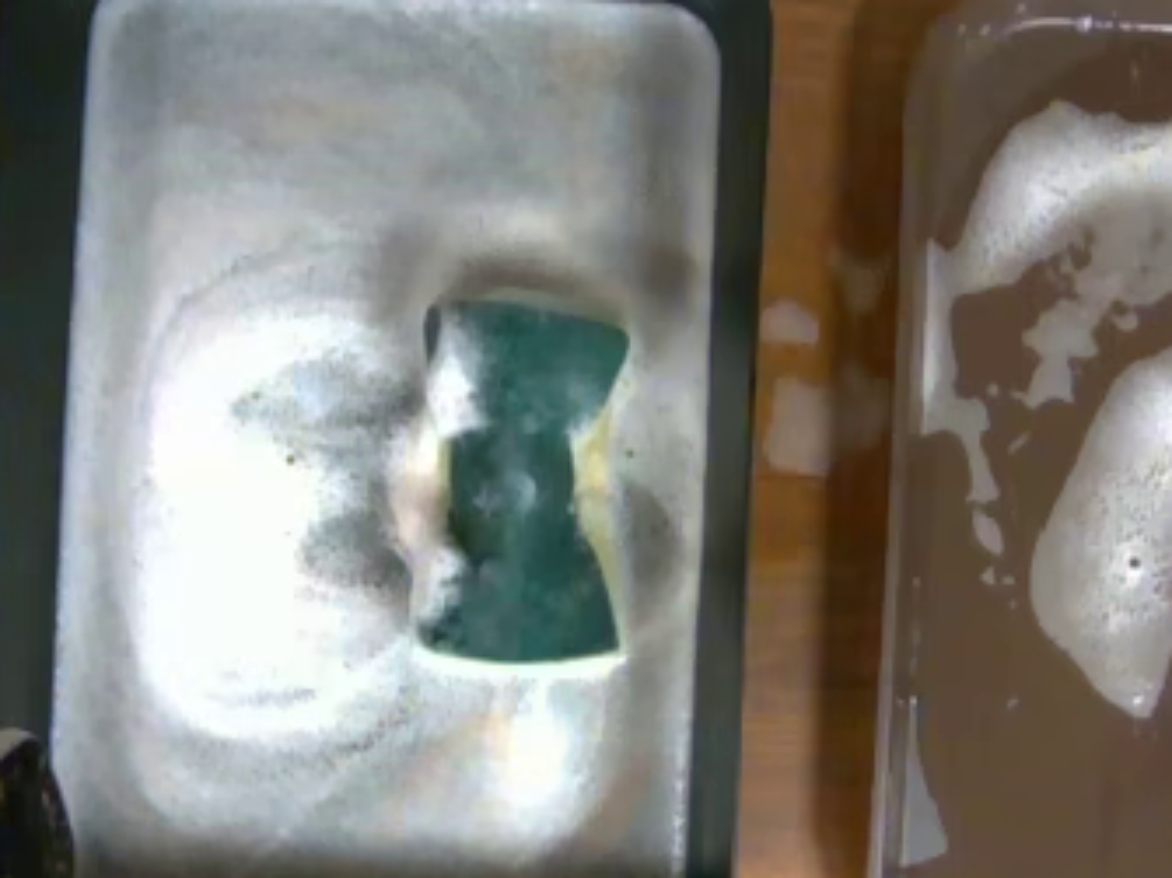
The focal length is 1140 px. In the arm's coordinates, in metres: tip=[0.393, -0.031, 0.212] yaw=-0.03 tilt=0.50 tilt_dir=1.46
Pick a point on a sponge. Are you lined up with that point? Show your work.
Sponge: at (526, 603)
Where the gripper would land: (591, 558)
Offset right in the picture: about -0.017 m
Offset up in the picture: about -0.011 m
Picture right, in the arm's axes = (cos(yaw), sin(yaw)) = (cos(-0.03), sin(-0.03)) = (1.000, -0.030)
Picture up, in the arm's axes = (-sin(yaw), cos(yaw)) = (0.030, 1.000)
Move = offset right * picture right + offset up * picture up = -0.017 * (1.000, -0.030) + (-0.011) * (0.030, 1.000) = (-0.017, -0.010) m
Goal = tip + move = (0.393, -0.031) + (-0.017, -0.010) = (0.376, -0.041) m
Distance to move = sqrt((-0.017)^2 + (-0.010)^2) = 0.01972 m
Lined up (within 0.02 m)? 0.01972 < 0.02, so yes
